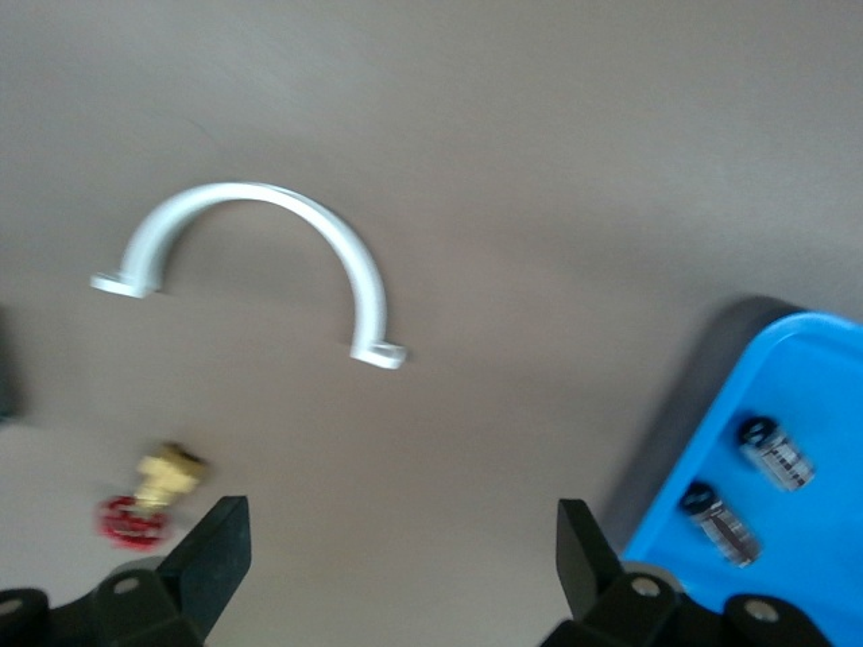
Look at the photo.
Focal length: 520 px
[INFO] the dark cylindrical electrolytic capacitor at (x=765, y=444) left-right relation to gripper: Right.
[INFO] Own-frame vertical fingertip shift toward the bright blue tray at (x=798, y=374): Up.
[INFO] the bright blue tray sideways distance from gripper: Right by 0.260m.
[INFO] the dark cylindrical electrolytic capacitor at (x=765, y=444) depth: 0.344m.
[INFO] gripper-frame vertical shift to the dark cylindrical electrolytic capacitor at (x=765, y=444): Down by 0.030m.
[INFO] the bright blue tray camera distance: 0.356m.
